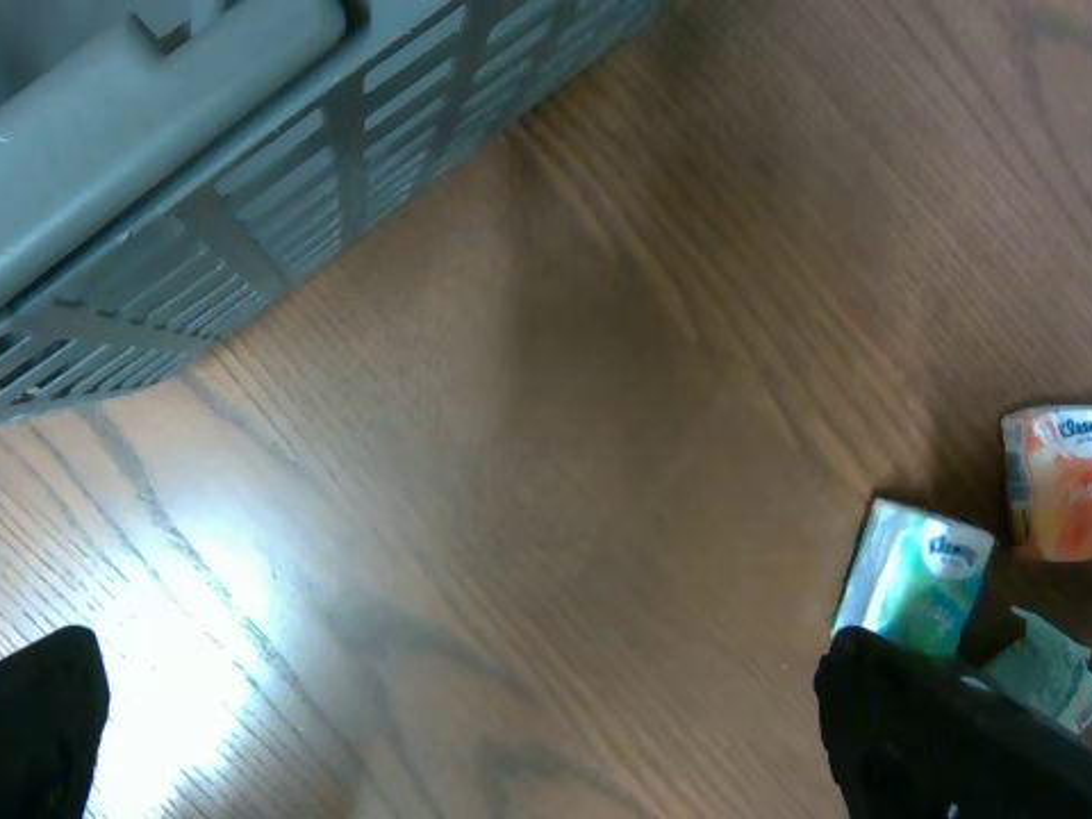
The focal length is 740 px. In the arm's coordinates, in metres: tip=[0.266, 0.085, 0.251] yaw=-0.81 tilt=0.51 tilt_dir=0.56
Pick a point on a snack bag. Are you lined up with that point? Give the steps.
Snack bag: pixel (1070, 442)
Spot straight below the gripper: (392, 505)
Gap right in the picture ≈ 0.326 m
Gap up in the picture ≈ 0.033 m
Picture right, in the arm's axes = (cos(yaw), sin(yaw)) = (cos(-0.81), sin(-0.81)) = (0.689, -0.724)
Picture up, in the arm's axes = (-sin(yaw), cos(yaw)) = (0.724, 0.689)
Move = gap right × picture right + gap up × picture up = 0.326 × (0.689, -0.724) + 0.033 × (0.724, 0.689) = (0.249, -0.213) m
New position = tip + move = (0.266, 0.085) + (0.249, -0.213) = (0.515, -0.128) m
Length of the move = √(0.249² + (-0.213)²) = 0.328 m
Lined up (within 0.02 m)? 0.328 ≥ 0.02, so no
